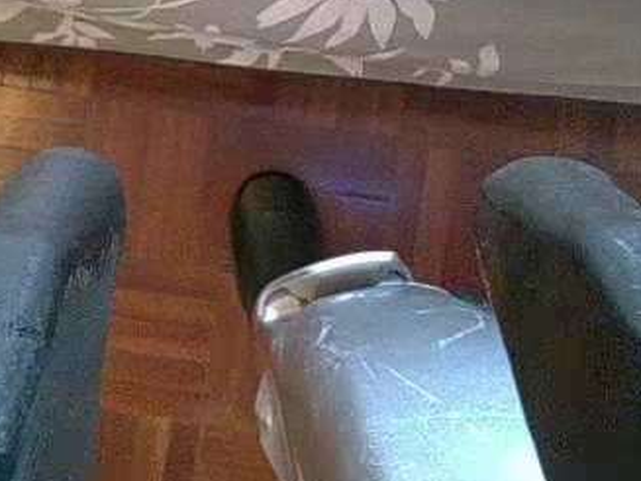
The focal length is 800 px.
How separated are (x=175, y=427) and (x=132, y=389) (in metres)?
0.049

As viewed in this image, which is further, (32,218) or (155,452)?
(155,452)

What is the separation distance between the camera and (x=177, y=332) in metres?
0.674

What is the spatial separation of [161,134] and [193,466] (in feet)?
0.937

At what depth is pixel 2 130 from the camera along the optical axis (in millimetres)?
636

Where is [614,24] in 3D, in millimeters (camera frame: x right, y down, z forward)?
(118, -87, 320)

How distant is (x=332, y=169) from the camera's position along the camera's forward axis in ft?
2.169

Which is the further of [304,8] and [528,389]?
[304,8]

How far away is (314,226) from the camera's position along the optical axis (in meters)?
0.640

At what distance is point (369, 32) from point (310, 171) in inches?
12.12

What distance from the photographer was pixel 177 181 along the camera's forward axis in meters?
0.654

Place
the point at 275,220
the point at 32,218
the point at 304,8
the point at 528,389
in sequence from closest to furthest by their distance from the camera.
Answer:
the point at 32,218 < the point at 528,389 < the point at 304,8 < the point at 275,220

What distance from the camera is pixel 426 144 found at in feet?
2.177

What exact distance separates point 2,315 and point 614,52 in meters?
0.337

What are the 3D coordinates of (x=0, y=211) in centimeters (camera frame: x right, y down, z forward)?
(-3.3, -0.3, 7.8)

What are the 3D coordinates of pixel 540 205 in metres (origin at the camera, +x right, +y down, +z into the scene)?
(0.024, -0.004, 0.091)

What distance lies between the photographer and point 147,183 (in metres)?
0.653

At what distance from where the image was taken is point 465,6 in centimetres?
32.3

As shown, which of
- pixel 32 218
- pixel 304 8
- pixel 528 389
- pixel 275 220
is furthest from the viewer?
pixel 275 220

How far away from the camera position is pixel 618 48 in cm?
34.3

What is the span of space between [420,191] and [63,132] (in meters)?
0.305

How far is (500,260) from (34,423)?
0.205ft
